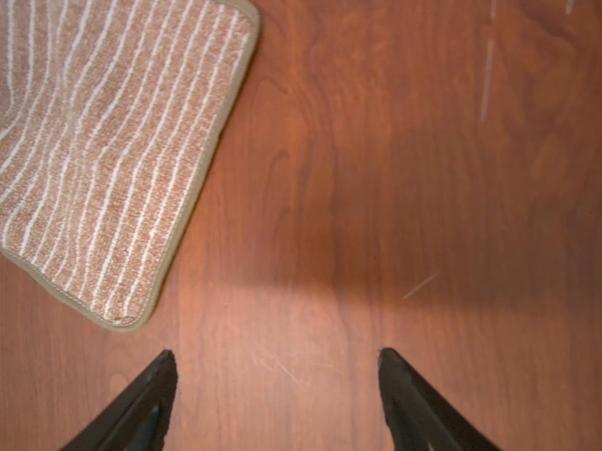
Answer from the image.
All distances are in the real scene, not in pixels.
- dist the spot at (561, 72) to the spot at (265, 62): 17.9 cm
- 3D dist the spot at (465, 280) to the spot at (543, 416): 8.0 cm
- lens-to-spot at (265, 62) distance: 17.7 cm
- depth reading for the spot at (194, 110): 18.1 cm
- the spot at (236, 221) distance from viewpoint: 17.6 cm
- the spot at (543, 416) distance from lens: 15.6 cm
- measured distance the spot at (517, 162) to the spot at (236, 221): 17.7 cm
